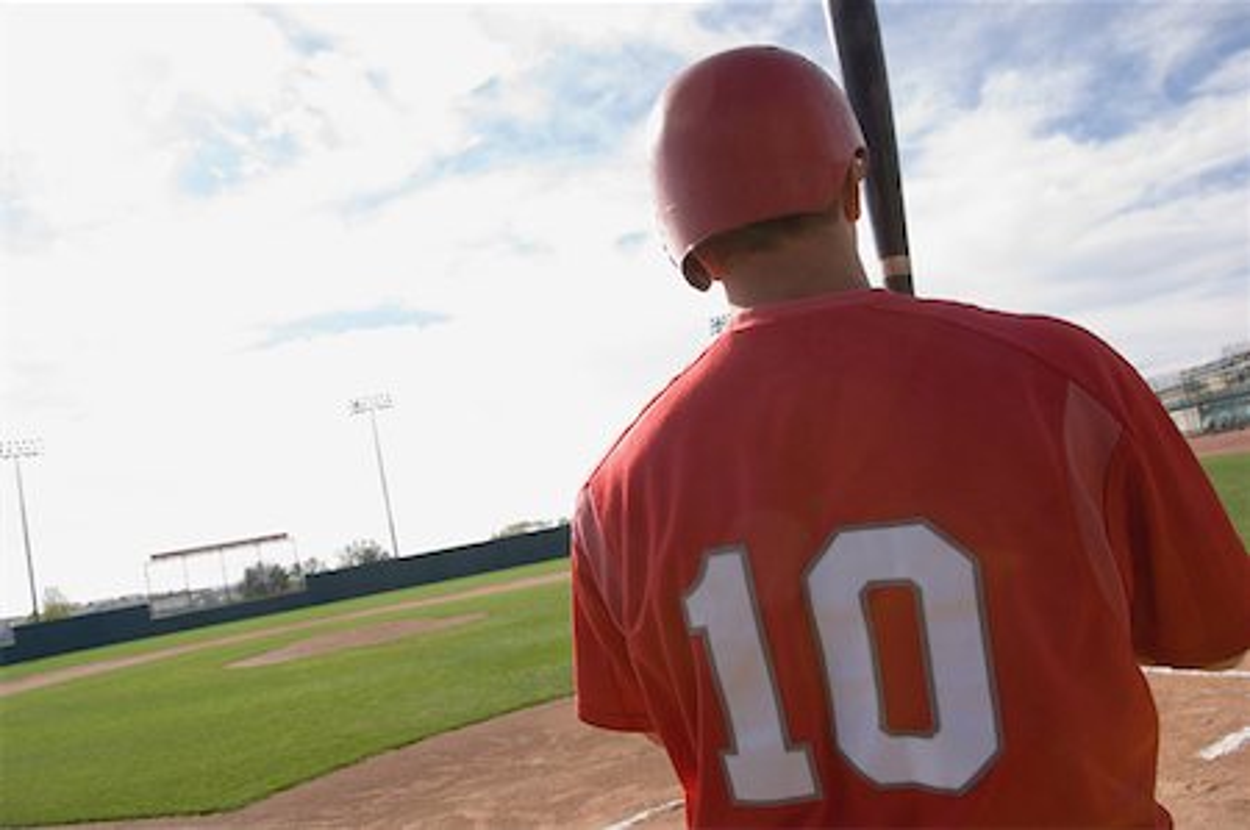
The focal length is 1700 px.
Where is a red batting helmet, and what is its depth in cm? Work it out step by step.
Pixel: (745, 148)
Edge pixels: (659, 220), (831, 79)
Apparent span = √((831 − 659)² + (220 − 79)²) = 222 px
True span ≈ 19.4 cm
Distance from the camera = focal length × true span / apparent span = 1700 × 19.4 / 222 = 148.6 cm
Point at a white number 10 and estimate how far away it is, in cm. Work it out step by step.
Pixel: (854, 667)
Edge pixels: (712, 664), (990, 667)
Apparent span = √((990 − 712)² + (667 − 664)²) = 278 px
True span ≈ 22.7 cm
Distance from the camera = focal length × true span / apparent span = 1700 × 22.7 / 278 = 138.8 cm
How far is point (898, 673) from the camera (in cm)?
138.6
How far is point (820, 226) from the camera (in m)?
1.491
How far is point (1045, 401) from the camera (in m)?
1.358
